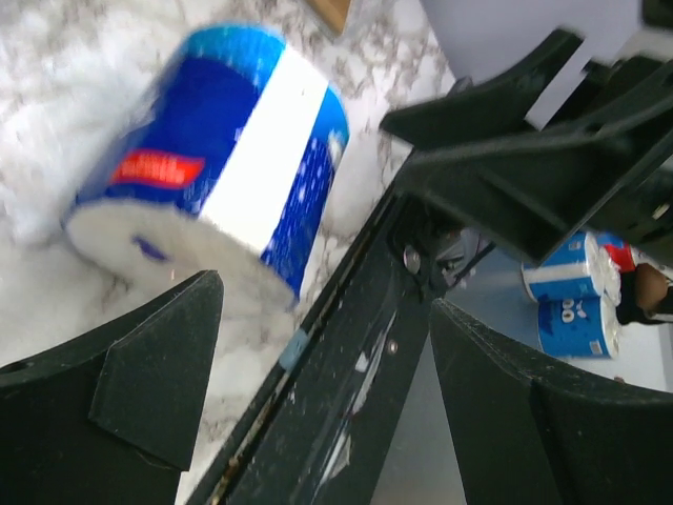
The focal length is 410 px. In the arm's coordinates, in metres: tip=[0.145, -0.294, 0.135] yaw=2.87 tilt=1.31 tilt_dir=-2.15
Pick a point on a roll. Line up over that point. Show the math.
Roll: pixel (213, 179)
Going straight down, the gripper lands at: (160, 335)
Gap right in the picture ≈ -0.035 m (as if seen from straight overhead; perspective puts the point's pixel right of the landing spot)
Gap up in the picture ≈ 0.046 m
Picture right, in the arm's axes = (cos(yaw), sin(yaw)) = (cos(2.87), sin(2.87)) = (-0.963, 0.268)
Picture up, in the arm's axes = (-sin(yaw), cos(yaw)) = (-0.268, -0.963)
Move = gap right × picture right + gap up × picture up = -0.035 × (-0.963, 0.268) + 0.046 × (-0.268, -0.963) = (0.021, -0.054) m
Target = tip + move = (0.145, -0.294) + (0.021, -0.054) = (0.166, -0.348) m
Distance to move = √(0.021² + (-0.054)²) = 0.058 m
Lined up before moving (within 0.02 m)? 0.058 ≥ 0.02, so no
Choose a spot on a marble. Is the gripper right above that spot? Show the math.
Marble: pixel (78, 58)
Going straight down, the gripper lands at: (160, 335)
Gap right in the picture ≈ -0.066 m
Gap up in the picture ≈ 0.143 m
Picture right, in the arm's axes = (cos(yaw), sin(yaw)) = (cos(2.87), sin(2.87)) = (-0.963, 0.268)
Picture up, in the arm's axes = (-sin(yaw), cos(yaw)) = (-0.268, -0.963)
Move = gap right × picture right + gap up × picture up = -0.066 × (-0.963, 0.268) + 0.143 × (-0.268, -0.963) = (0.025, -0.155) m
Target = tip + move = (0.145, -0.294) + (0.025, -0.155) = (0.170, -0.449) m
Distance to move = √(0.025² + (-0.155)²) = 0.157 m
Lined up (within 0.02 m)? 0.157 ≥ 0.02, so no
